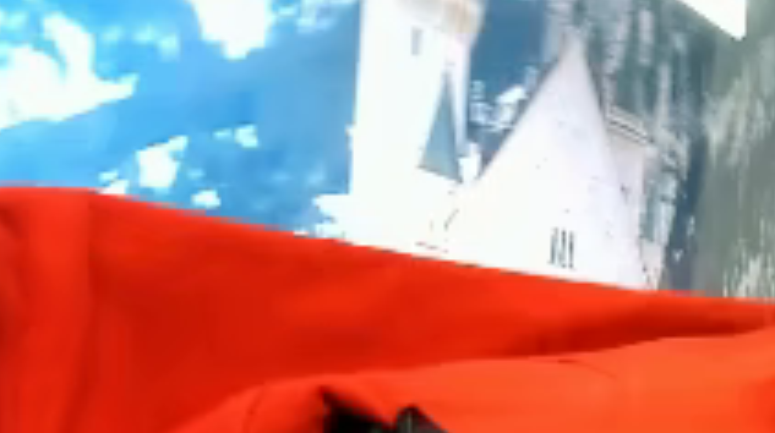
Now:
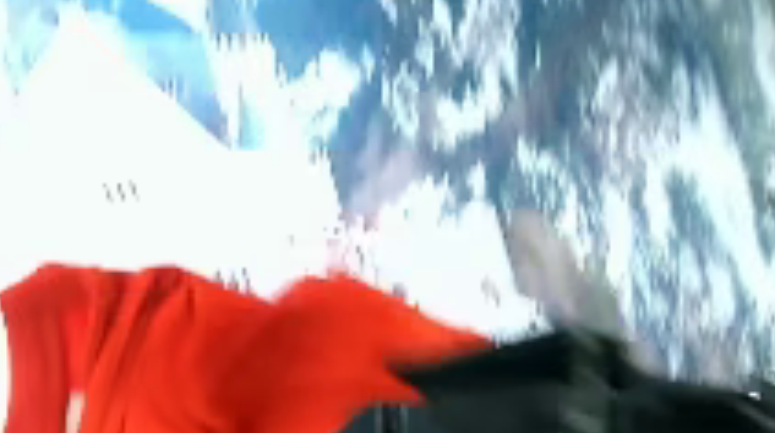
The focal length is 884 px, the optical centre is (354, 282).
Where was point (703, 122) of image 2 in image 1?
out of view
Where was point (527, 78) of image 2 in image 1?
out of view
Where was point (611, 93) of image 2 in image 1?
out of view
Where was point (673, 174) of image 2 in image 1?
out of view
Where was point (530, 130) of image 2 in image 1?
out of view
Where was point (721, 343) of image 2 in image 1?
out of view
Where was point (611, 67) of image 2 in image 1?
out of view
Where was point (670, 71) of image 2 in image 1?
out of view
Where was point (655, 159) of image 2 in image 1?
out of view
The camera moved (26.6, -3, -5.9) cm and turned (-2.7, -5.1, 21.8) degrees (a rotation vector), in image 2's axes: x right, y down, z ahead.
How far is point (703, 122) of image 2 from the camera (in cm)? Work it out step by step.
Same point in image 1: out of view, so can't triangulate
Depth by eye ~ 88.7 cm
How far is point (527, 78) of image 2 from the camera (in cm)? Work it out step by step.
Same point in image 1: out of view, so can't triangulate
Depth by eye ~ 73.0 cm
